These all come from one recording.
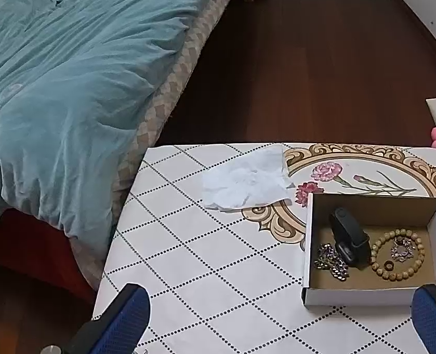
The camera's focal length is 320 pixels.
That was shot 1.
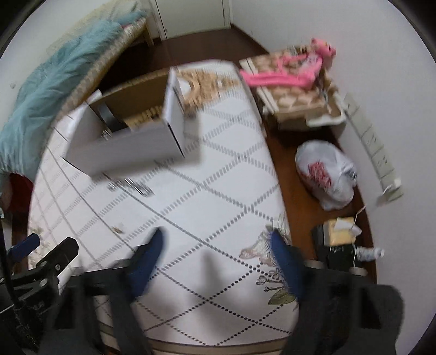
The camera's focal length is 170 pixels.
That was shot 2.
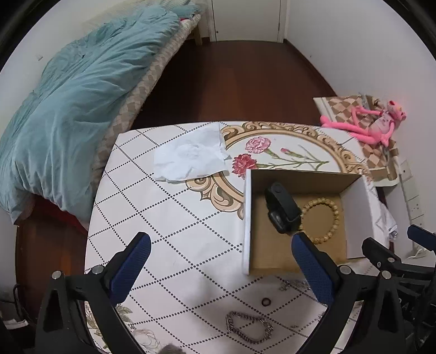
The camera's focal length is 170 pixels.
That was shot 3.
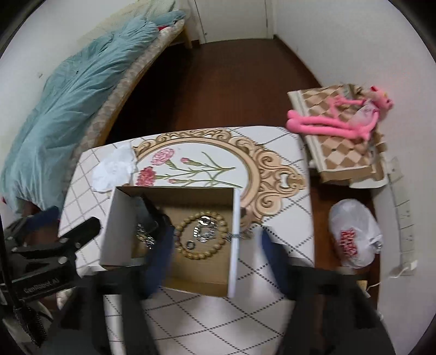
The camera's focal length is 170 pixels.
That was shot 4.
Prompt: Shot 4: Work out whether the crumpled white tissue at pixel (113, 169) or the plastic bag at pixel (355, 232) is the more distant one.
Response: the plastic bag

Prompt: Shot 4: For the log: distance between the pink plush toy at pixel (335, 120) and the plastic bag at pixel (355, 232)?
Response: 431 millimeters

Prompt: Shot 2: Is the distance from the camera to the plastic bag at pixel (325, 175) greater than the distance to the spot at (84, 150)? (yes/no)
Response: yes

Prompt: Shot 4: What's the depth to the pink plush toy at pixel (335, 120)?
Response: 512 millimeters

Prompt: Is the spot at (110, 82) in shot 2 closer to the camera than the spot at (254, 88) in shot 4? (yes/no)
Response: no

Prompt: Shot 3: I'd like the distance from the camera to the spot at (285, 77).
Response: 1147 millimeters

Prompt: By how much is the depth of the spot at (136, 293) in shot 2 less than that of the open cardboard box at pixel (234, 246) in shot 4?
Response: 91 millimeters

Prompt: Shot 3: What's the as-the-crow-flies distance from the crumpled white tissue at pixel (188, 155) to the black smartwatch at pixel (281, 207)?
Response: 174 millimeters

